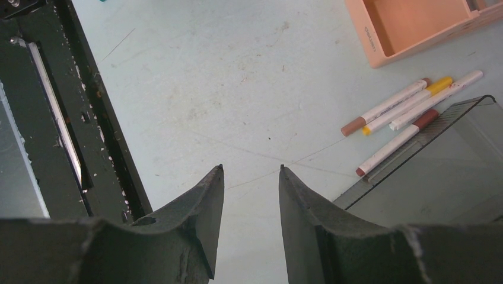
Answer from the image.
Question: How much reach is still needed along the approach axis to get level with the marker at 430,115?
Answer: around 14.2 centimetres

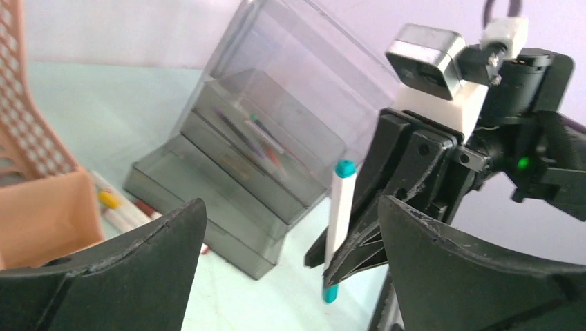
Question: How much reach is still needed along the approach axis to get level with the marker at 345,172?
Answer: around 2.5 centimetres

